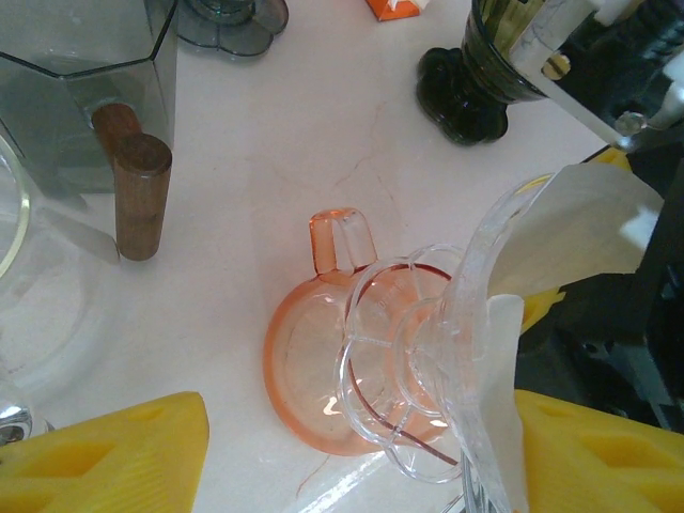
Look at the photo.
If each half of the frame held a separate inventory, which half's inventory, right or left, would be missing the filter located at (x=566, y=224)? left
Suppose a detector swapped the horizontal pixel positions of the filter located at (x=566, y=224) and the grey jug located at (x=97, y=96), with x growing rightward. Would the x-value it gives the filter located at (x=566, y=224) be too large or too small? too small
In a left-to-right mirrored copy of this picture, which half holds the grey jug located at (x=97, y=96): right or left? right
